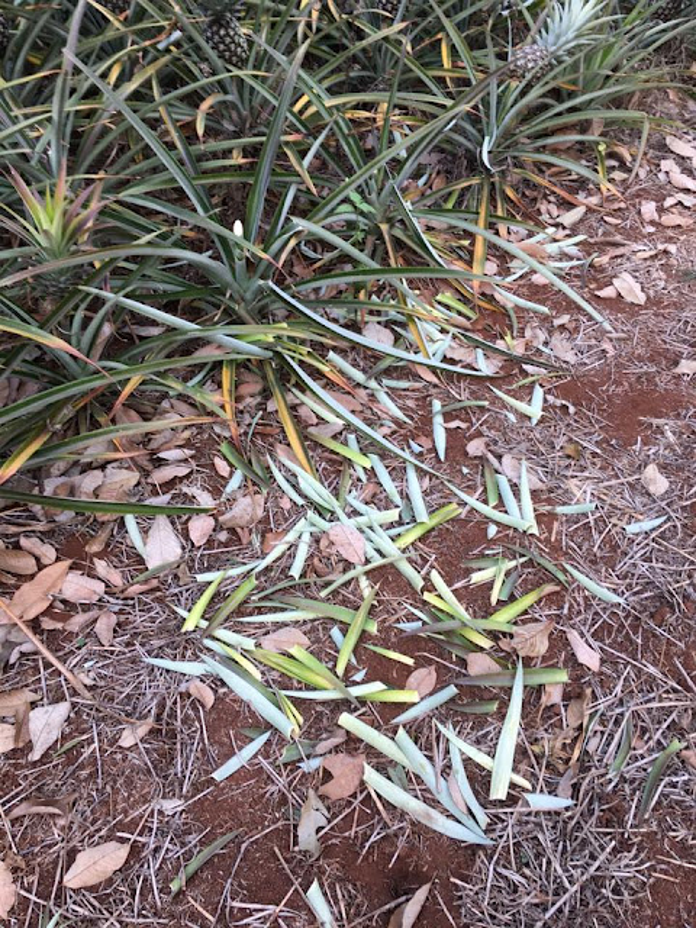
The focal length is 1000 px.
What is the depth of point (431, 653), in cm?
166.0
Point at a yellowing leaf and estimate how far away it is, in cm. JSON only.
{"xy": [96, 864], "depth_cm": 142.4}
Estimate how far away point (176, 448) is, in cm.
189.3
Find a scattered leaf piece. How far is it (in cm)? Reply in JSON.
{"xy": [44, 806], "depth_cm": 146.8}
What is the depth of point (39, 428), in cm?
174.7
